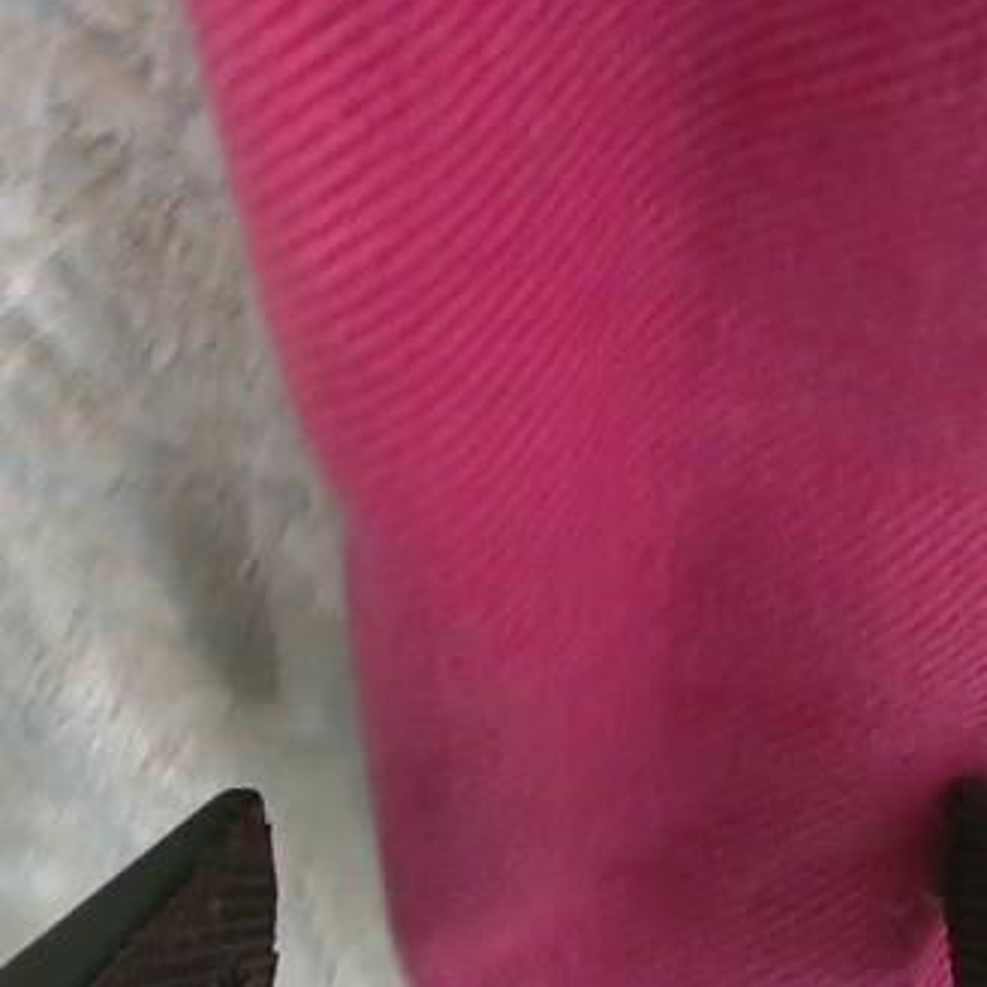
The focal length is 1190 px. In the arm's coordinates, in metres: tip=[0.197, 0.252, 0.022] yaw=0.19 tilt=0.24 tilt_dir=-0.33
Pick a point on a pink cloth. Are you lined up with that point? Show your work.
Pink cloth: pixel (880, 296)
Spot straight below the gripper: (588, 757)
Gap right in the image ≈ 0.023 m
Gap up in the image ≈ 0.041 m
Image right, in the arm's axes = (cos(yaw), sin(yaw)) = (cos(0.19), sin(0.19)) = (0.982, 0.189)
Image up, in the arm's axes = (-sin(yaw), cos(yaw)) = (-0.189, 0.982)
Move = gap right × image right + gap up × image up = 0.023 × (0.982, 0.189) + 0.041 × (-0.189, 0.982) = (0.015, 0.045) m
New position = tip + move = (0.197, 0.252) + (0.015, 0.045) = (0.212, 0.297) m
Distance to move = √(0.015² + 0.045²) = 0.047 m
Lined up (within 0.02 m)? 0.047 ≥ 0.02, so no
